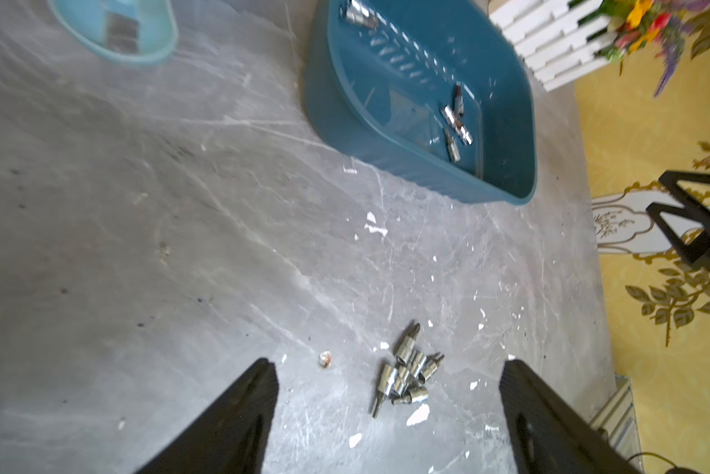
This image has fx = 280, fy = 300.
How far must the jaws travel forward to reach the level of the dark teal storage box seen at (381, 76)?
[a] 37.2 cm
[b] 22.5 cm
b
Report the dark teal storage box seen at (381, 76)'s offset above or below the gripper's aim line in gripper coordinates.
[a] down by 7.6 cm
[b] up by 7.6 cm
b
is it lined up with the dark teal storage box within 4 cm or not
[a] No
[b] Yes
a
